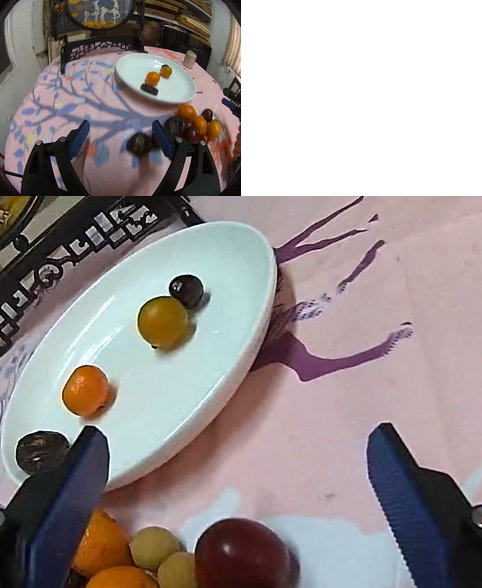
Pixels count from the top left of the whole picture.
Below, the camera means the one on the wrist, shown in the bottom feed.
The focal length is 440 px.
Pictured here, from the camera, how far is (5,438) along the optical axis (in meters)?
0.310

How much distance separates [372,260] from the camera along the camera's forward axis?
255 millimetres

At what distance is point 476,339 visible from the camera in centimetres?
18.3

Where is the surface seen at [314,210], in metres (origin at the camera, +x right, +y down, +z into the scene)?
(0.062, -0.149, 0.334)

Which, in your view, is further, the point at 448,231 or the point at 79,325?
the point at 79,325

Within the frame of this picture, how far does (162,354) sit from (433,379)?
7.86 inches

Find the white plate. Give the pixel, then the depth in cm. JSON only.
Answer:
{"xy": [231, 252], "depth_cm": 32.1}

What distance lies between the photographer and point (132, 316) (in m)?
0.379

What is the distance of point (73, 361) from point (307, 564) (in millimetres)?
293

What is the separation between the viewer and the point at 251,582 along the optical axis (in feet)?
0.510

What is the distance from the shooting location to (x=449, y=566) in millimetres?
70

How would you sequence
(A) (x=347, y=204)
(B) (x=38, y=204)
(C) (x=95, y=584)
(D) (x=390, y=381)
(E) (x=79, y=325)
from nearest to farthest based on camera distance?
1. (C) (x=95, y=584)
2. (D) (x=390, y=381)
3. (A) (x=347, y=204)
4. (E) (x=79, y=325)
5. (B) (x=38, y=204)

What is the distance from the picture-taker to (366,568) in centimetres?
15.7

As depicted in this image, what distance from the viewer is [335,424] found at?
0.206 metres

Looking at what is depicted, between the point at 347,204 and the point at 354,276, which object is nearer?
the point at 354,276

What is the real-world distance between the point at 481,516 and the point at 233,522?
107 millimetres

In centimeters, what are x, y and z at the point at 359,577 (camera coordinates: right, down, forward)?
(4.6, 7.4, 15.6)

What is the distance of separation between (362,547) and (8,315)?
52.5 centimetres
